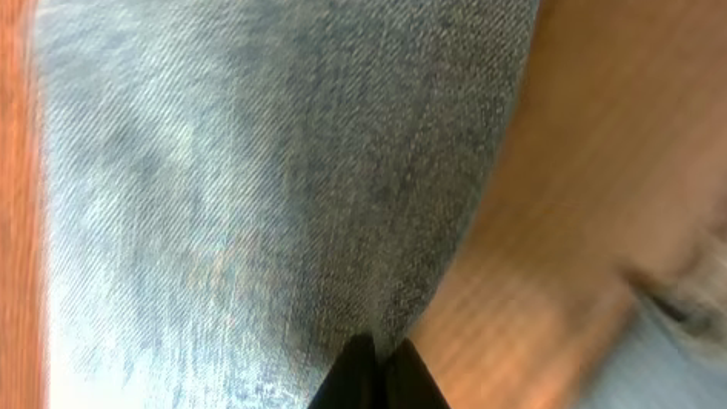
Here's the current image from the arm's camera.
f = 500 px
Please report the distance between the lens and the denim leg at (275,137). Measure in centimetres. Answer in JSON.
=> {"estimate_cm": 12.8}
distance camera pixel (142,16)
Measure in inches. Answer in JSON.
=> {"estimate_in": 5.0}
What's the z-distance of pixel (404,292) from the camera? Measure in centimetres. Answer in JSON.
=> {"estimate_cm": 13.5}
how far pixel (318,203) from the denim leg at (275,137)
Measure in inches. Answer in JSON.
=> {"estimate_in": 0.8}
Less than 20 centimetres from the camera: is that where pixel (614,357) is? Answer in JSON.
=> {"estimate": true}
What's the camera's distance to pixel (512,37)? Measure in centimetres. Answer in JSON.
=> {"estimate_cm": 9.9}
